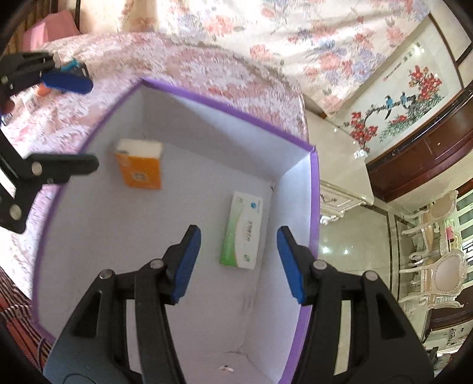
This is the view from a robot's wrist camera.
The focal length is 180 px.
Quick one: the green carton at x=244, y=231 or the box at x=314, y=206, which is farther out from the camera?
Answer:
The green carton
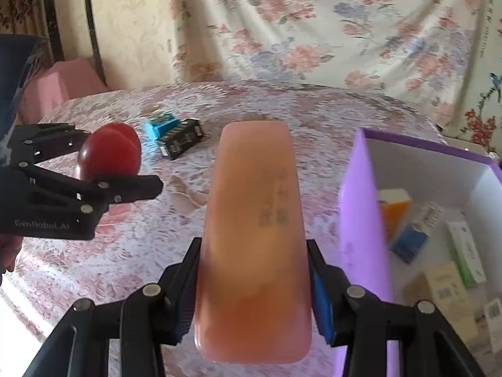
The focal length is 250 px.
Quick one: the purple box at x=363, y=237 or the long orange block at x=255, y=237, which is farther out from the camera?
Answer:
The purple box
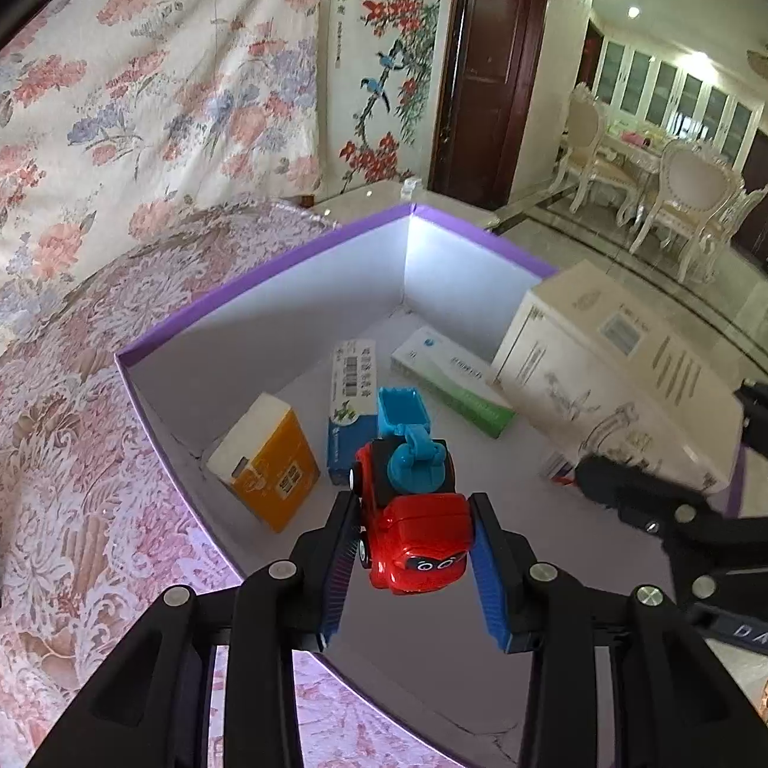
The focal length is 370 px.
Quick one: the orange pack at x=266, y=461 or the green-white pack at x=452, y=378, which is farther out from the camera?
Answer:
The green-white pack
